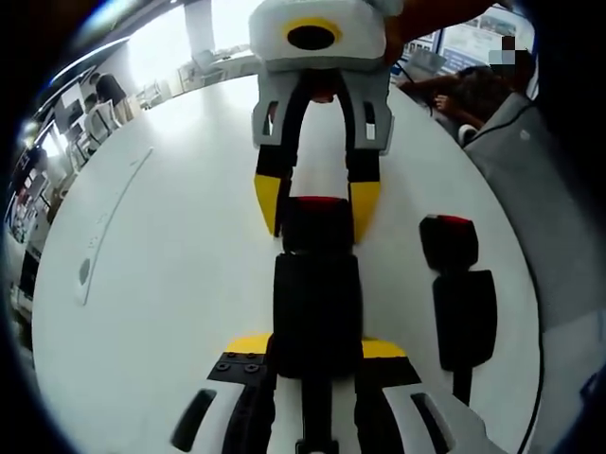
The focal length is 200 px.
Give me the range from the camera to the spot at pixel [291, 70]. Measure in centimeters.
9.7 cm
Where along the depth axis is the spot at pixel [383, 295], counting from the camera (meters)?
0.143 m
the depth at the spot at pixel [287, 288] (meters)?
0.115 m
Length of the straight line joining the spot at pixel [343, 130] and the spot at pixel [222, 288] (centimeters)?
25.5 cm
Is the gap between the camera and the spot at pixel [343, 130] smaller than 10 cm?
no
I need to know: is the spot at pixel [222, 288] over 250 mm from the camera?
no
